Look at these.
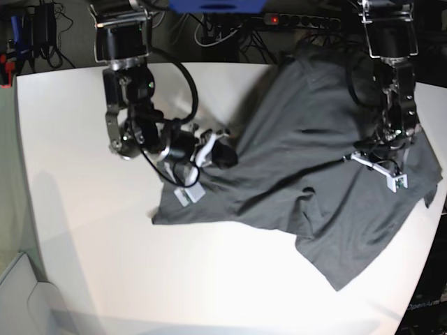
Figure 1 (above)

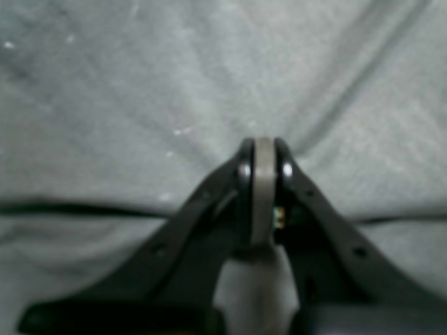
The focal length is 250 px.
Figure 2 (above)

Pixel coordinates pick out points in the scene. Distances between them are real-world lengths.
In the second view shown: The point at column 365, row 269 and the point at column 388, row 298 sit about 0.3 inches from each other.
